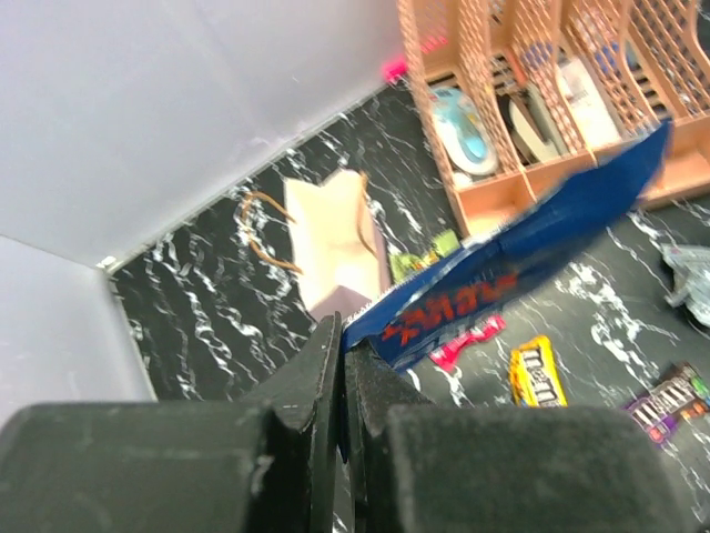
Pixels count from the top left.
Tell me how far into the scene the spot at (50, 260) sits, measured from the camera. Roughly 670 millimetres.
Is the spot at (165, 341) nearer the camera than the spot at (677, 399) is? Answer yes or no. No.
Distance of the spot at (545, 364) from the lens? Roughly 520 millimetres.
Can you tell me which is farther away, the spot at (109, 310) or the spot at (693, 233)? The spot at (109, 310).
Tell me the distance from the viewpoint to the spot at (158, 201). Roughly 708 millimetres.
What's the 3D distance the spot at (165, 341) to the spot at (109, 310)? Roughly 122 millimetres.
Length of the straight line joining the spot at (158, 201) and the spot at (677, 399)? Roughly 753 millimetres.
